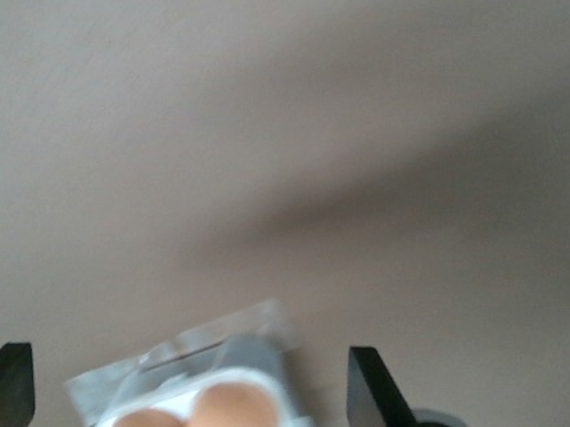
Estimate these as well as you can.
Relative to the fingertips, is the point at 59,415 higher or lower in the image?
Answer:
The point at 59,415 is lower in the image.
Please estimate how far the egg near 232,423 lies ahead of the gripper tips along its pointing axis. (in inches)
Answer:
To be level with the egg near 232,423, the gripper must still advance 2.8 in.
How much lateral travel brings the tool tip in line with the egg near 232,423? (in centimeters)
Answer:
The side-to-side move that centers the gripper on the egg near 232,423 is 1.2 cm to the right.
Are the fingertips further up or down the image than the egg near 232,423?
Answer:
In the image, the fingertips appear further up.
